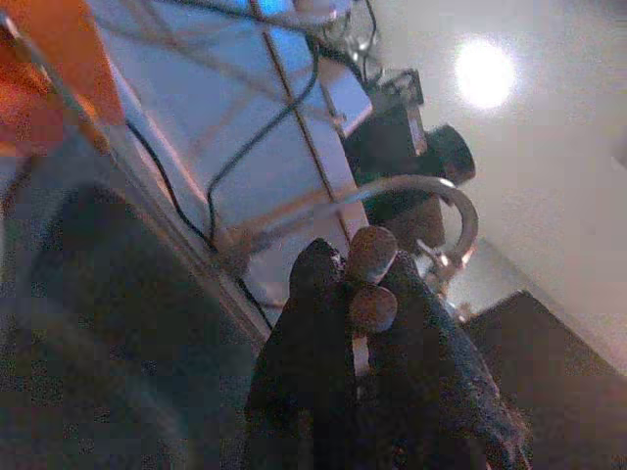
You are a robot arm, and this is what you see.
depth order point (409, 326) vs point (8, 138) - farther	Point (8, 138)
depth order point (27, 252) vs point (263, 353) - farther	Point (27, 252)
depth order point (189, 363) vs point (300, 327) - farther	Point (189, 363)
depth to point (449, 433)	0.055 m
